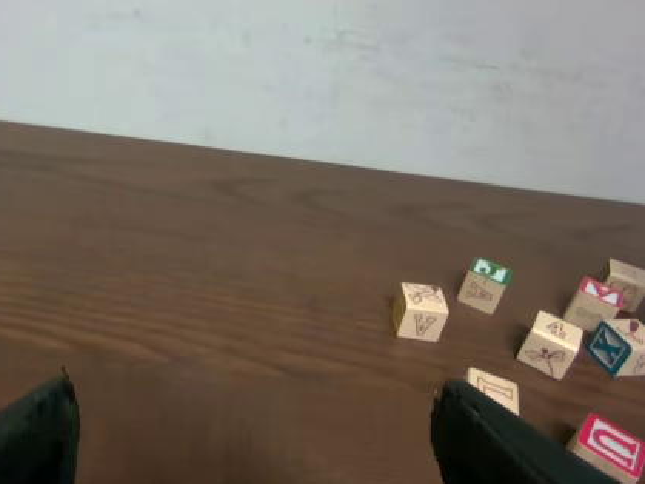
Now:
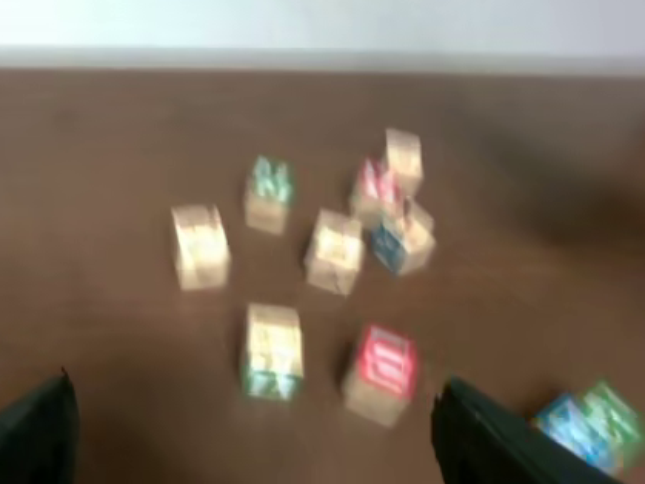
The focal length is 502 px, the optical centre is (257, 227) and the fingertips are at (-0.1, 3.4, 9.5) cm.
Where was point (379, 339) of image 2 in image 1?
[601, 425]
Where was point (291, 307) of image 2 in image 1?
[510, 380]
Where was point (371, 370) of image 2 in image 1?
[594, 438]
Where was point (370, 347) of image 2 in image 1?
[591, 425]
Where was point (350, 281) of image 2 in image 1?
[564, 368]
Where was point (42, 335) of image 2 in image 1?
[285, 343]
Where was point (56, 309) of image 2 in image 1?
[296, 327]
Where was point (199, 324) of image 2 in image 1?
[412, 367]
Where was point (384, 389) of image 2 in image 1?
[608, 459]
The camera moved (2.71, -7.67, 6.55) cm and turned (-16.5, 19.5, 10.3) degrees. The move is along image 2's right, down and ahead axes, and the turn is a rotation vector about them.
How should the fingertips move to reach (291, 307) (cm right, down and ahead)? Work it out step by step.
In image 1: (510, 380)
Lens distortion: small
With the camera's turn undone = (510, 380) rotated by (16.5, -19.5, -10.3) degrees = (324, 196)
Parallax in y = 196 - 307 = -111 px
Pixels from centre = 196 - 227 = -31 px
Depth = (focal length * move down - pixels from centre * move ahead) / parallax = (502 * (-7.67) - (-31) * 6.55) / (-111) = (-3850.34 - (-203.05)) / (-111) = -3647.29 / (-111) = 32.9 cm
Right of the camera = (x - centre x) * depth / focal length = (291 - 257) * 32.9 / 502 = 2.2 cm
Down from the camera = (y - centre y) * depth / focal length = (307 - 227) * 32.9 / 502 = 5.2 cm
From the fingertips = (right, down, depth) - fingertips = (2.2, 5.2, 32.9) - (-0.1, 3.4, 9.5) = (2.3, 1.8, 23.4) cm
Between the fingers? no
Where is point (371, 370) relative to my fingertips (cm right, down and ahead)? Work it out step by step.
In image 1: (594, 438)
Lens distortion: small
With the camera's turn undone = (594, 438) rotated by (16.5, -19.5, -10.3) degrees = (388, 227)
Parallax in y = 227 - 370 = -143 px
Pixels from centre = 227 - 227 = 0 px
Depth = (focal length * move down - pixels from centre * move ahead) / parallax = (502 * (-7.67) - 0 * 6.55) / (-143) = (-3850.34 - 0) / (-143) = -3850.34 / (-143) = 26.9 cm
Right of the camera = (x - centre x) * depth / focal length = (371 - 257) * 26.9 / 502 = 6.1 cm
Down from the camera = (y - centre y) * depth / focal length = (370 - 227) * 26.9 / 502 = 7.7 cm
From the fingertips = (right, down, depth) - fingertips = (6.1, 7.7, 26.9) - (-0.1, 3.4, 9.5) = (6.2, 4.3, 17.4) cm
Between the fingers? no
